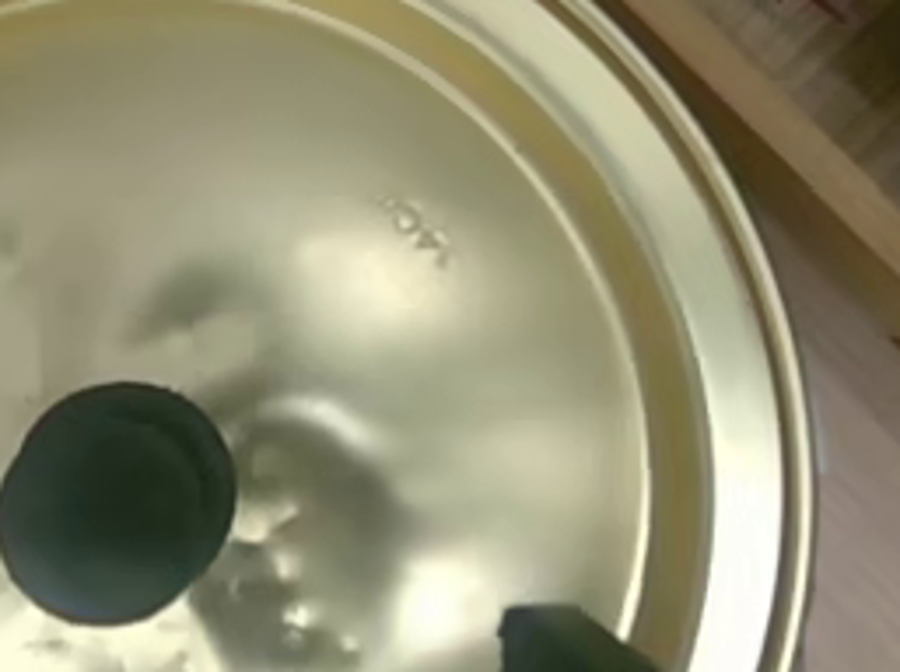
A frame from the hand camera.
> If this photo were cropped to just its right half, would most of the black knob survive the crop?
no
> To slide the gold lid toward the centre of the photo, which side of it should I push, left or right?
left
